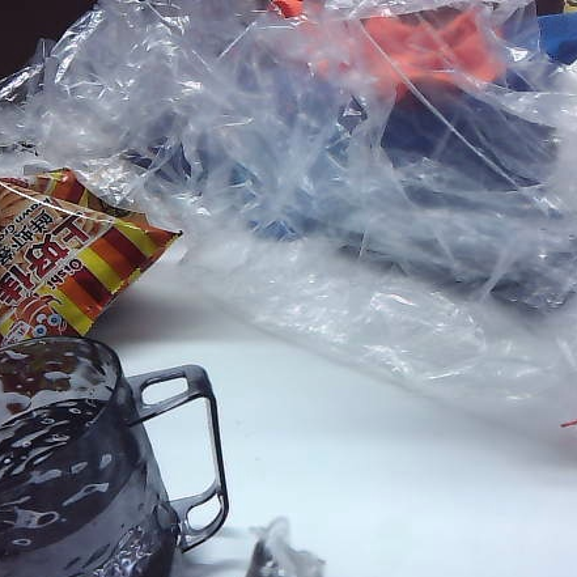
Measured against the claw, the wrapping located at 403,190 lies right.
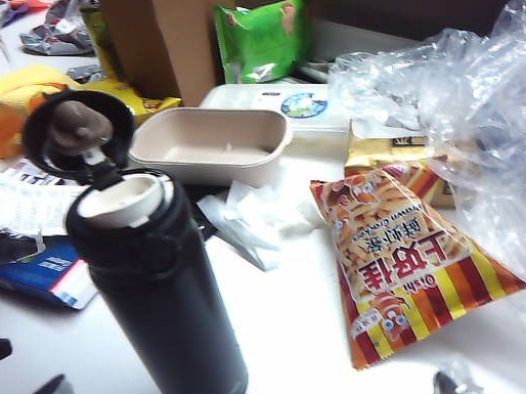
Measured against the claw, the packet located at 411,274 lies right.
